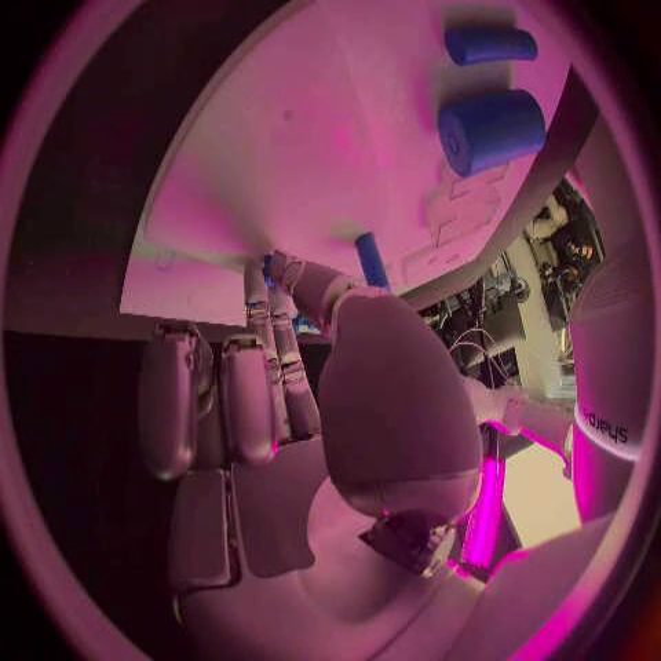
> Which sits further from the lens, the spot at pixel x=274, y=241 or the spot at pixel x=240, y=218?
The spot at pixel x=274, y=241.
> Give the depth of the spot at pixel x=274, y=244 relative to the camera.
12.6cm.
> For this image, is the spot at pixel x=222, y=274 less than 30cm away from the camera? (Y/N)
Y.
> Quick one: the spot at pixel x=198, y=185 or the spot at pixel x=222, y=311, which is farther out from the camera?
The spot at pixel x=222, y=311.
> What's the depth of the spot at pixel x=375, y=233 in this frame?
15.0cm.
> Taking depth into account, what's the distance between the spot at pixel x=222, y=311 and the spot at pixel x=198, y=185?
14.6cm.
